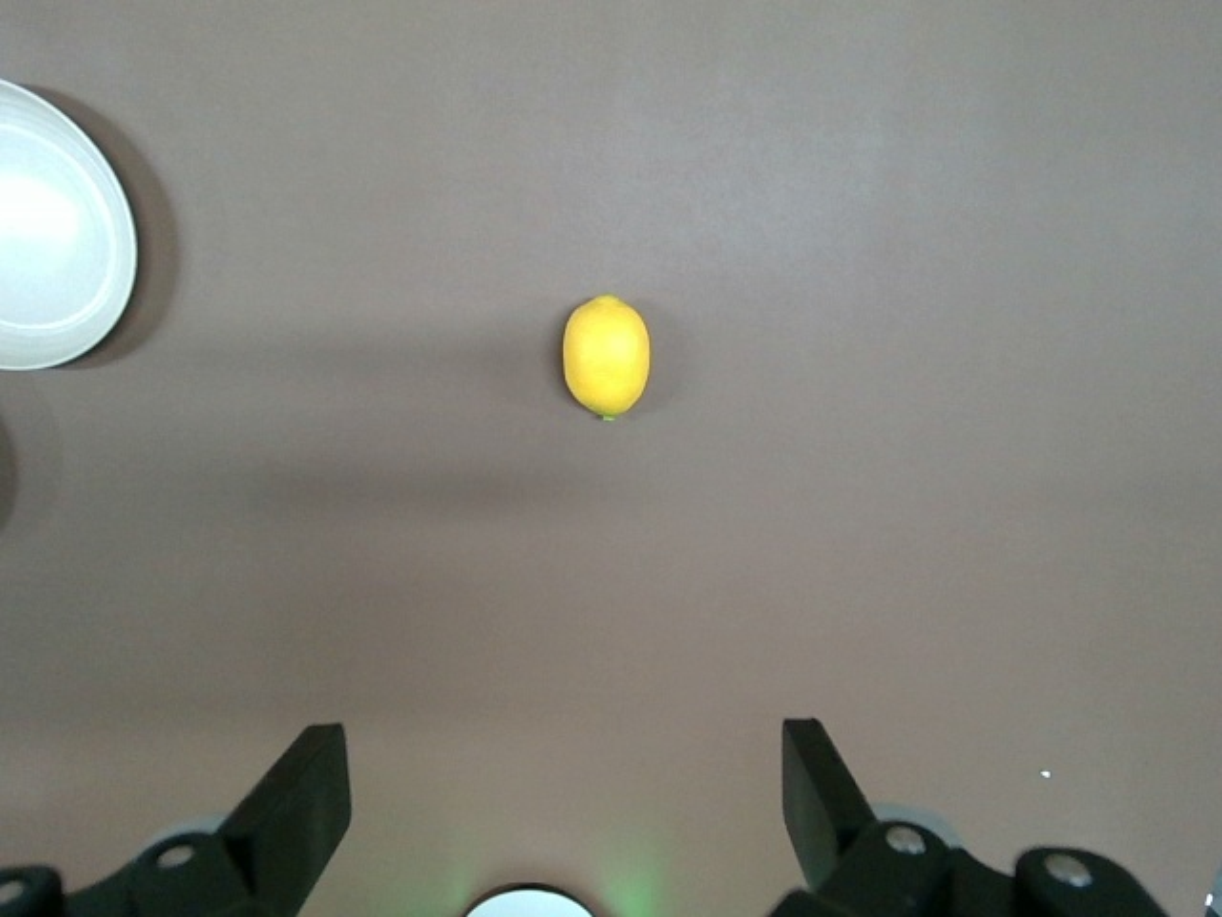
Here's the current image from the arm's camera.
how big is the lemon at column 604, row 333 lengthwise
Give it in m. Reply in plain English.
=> 0.086 m.
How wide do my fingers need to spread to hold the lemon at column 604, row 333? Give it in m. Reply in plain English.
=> Looks like 0.058 m.
